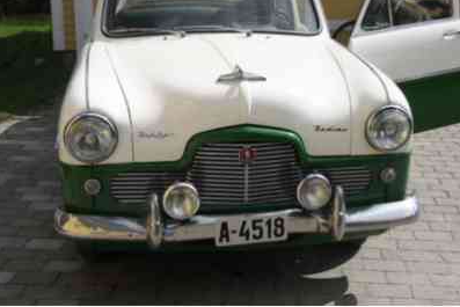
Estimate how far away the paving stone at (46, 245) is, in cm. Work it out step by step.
Edge pixels: (25, 244), (62, 244)
True span ~ 23.8 cm
Span in the image = 62 - 25 = 37 px
Focal length ~ 670 px
Distance from the camera = focal length * true span / span in the image = 670 * 23.8 / 37 = 431.0 cm
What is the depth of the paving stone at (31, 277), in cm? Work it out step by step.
Edge pixels: (12, 277), (58, 277)
True span ~ 26.4 cm
Span in the image = 58 - 12 = 46 px
Distance from the camera = focal length * true span / span in the image = 670 * 26.4 / 46 = 384.5 cm
